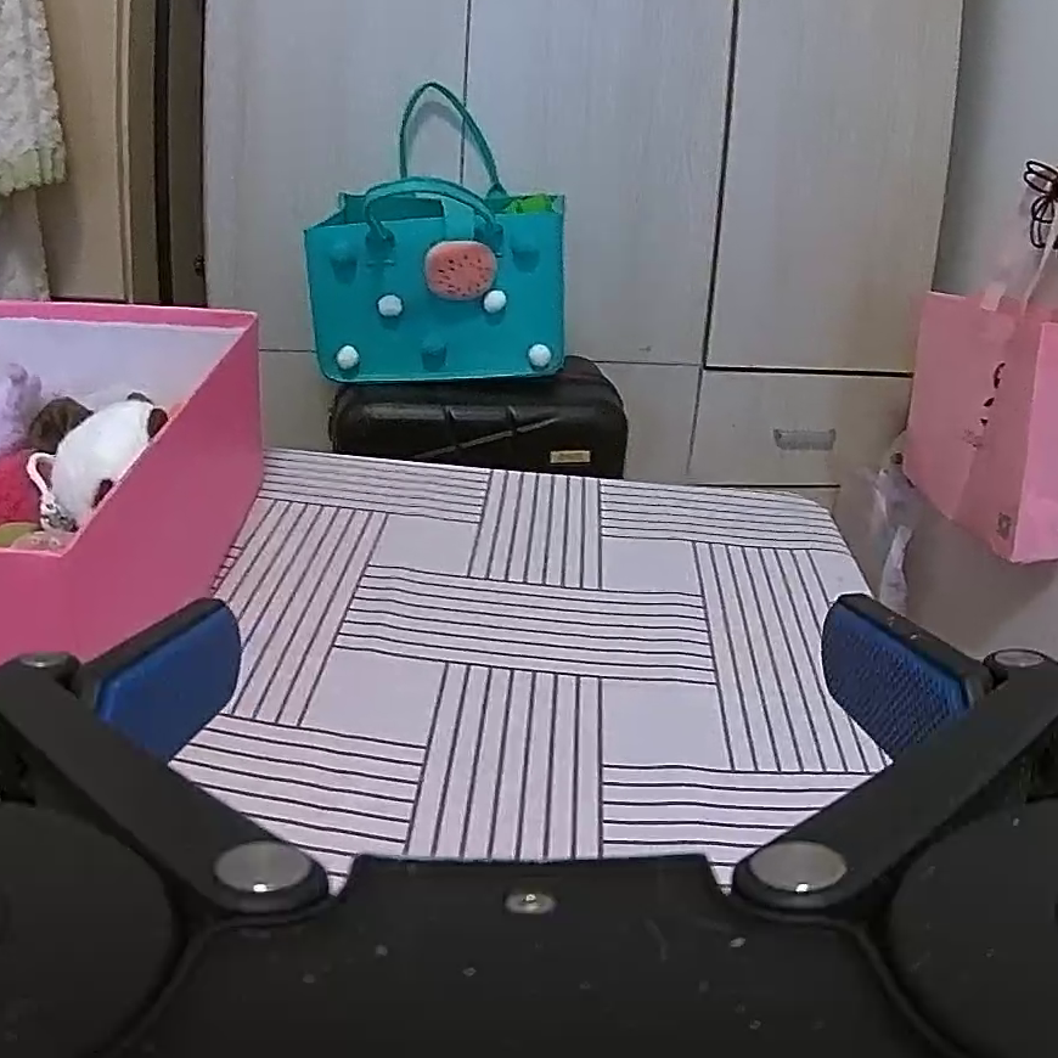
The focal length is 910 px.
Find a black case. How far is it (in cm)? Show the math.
Position in the image: (482, 420)
Opposite edges: (333, 396), (627, 420)
Apparent size = sqrt((627 - 333)^2 + (420 - 396)^2) = 295 px
Actual size ≈ 35.2 cm
Distance = focal length * actual size / apparent size = 910 * 35.2 / 295 = 108.6 cm
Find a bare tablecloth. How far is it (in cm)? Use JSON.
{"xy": [542, 632], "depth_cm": 43.6}
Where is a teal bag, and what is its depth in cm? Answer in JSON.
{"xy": [439, 292], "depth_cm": 102.0}
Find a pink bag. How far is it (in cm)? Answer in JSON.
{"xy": [999, 414], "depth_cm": 92.9}
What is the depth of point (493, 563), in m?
0.494
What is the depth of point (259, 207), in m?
1.169
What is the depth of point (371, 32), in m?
1.100
